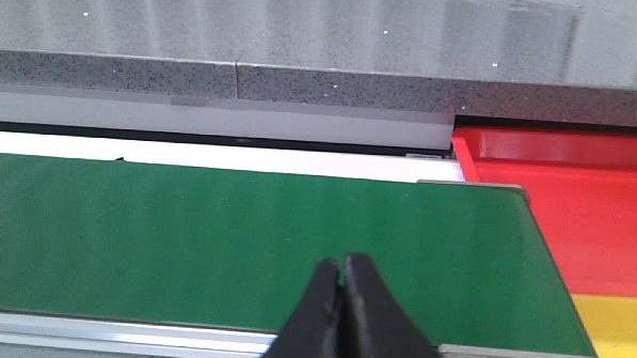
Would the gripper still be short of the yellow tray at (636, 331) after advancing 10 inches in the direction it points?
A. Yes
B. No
B
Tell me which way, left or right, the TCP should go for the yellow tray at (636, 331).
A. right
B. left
A
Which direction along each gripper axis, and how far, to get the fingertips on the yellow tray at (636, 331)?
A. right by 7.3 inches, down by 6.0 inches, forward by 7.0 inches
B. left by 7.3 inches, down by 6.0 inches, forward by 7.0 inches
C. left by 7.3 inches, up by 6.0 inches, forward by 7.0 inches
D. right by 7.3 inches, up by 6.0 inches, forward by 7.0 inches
A
